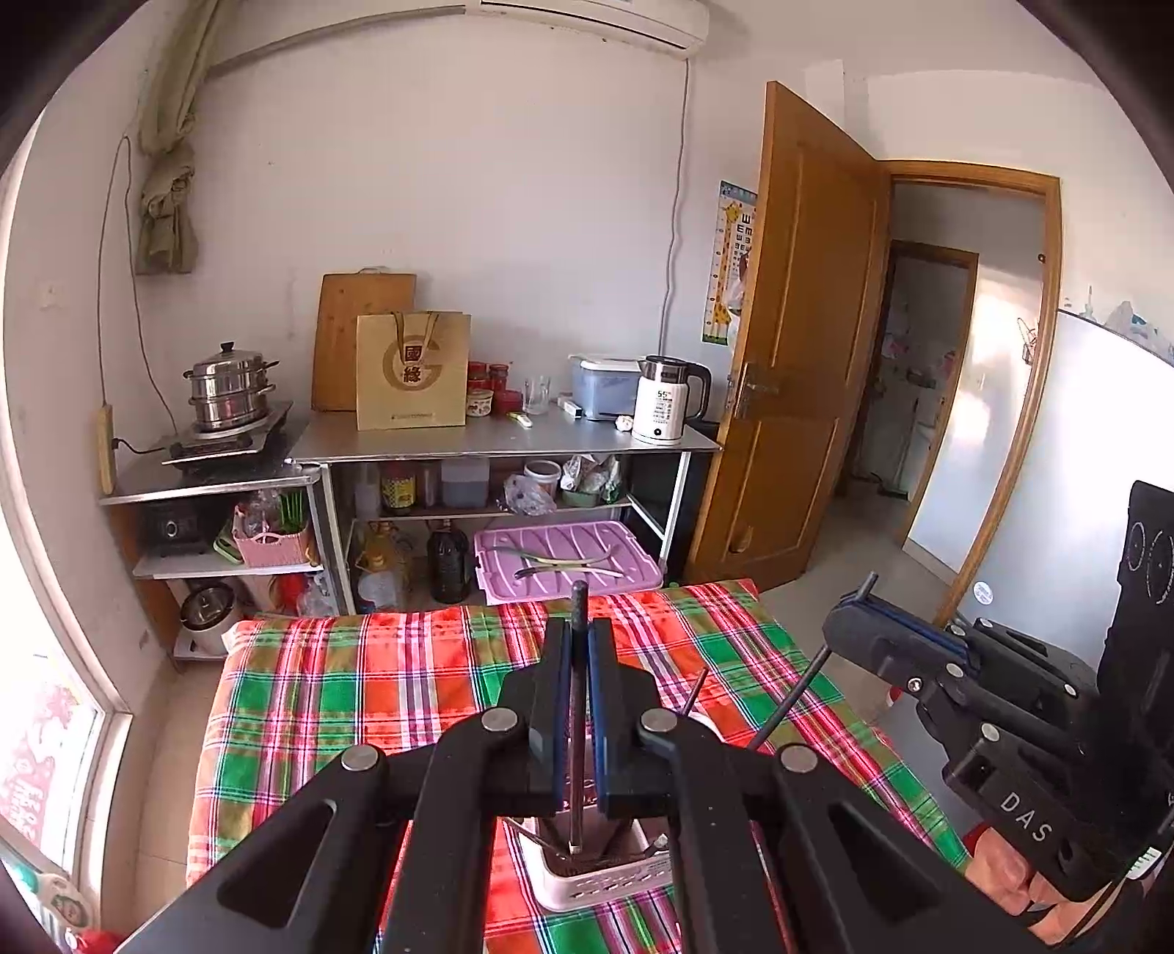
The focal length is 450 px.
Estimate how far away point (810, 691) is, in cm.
50.6
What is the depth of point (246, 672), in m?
0.408
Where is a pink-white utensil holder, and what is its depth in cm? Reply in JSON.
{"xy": [602, 874], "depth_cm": 22.4}
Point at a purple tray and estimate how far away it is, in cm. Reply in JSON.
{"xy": [526, 587], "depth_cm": 125.3}
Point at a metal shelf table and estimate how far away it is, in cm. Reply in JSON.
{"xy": [500, 439], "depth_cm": 117.3}
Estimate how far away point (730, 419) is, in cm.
131.6
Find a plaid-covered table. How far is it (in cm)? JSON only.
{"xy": [352, 705], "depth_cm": 41.8}
